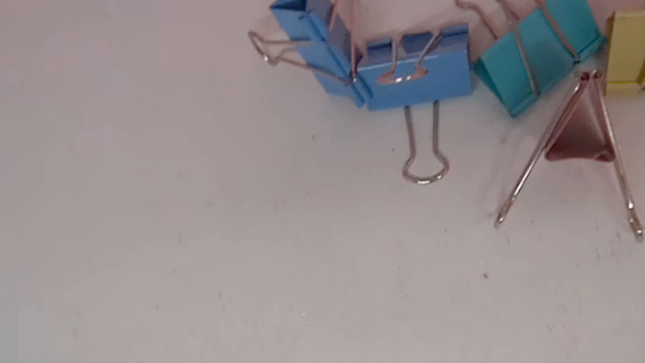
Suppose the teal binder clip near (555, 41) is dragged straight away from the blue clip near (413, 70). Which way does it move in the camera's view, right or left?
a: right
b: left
a

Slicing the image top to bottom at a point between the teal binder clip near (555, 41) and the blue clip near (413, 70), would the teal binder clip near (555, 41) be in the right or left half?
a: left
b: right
b

